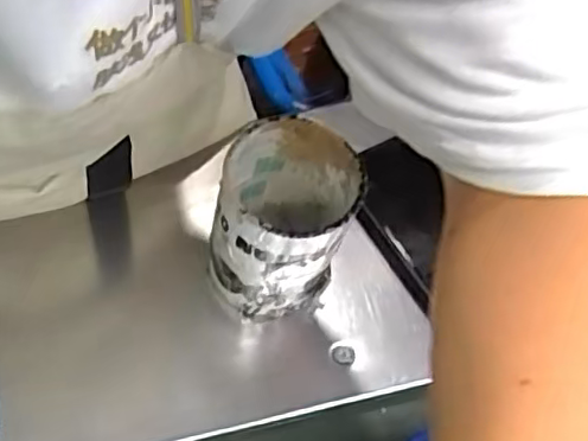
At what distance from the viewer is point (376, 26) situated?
10.58 inches

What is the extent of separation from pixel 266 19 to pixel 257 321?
248 mm

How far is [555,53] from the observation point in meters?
0.25

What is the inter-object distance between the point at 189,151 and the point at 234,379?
250 mm

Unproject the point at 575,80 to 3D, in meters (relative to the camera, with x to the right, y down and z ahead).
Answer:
(0.081, -0.041, 0.248)

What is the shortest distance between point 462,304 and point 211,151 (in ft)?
1.01

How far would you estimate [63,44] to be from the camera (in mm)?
247

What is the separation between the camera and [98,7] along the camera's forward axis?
0.804 ft

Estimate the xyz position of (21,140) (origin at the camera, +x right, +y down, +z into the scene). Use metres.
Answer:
(-0.114, -0.035, 0.282)

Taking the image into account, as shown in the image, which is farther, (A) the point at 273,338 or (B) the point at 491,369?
(A) the point at 273,338

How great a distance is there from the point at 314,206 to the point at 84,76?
0.858 ft

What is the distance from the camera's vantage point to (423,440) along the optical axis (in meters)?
0.46

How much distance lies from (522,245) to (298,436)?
287 millimetres

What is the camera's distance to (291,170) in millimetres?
483

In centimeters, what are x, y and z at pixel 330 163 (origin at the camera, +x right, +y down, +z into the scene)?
(1.8, -3.4, 46.3)

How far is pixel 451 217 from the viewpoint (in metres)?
0.30

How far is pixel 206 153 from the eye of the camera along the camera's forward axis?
0.54 metres

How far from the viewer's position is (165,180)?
54.5 centimetres

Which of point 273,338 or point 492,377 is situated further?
point 273,338

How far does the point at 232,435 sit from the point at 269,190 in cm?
18.0
